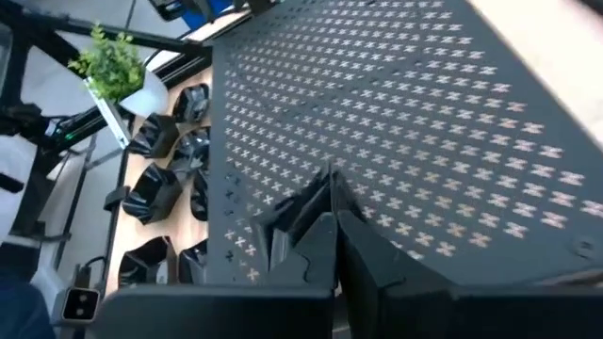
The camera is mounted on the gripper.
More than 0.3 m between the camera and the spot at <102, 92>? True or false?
True.
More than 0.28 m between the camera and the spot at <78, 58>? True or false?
True.
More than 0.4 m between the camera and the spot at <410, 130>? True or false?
False.
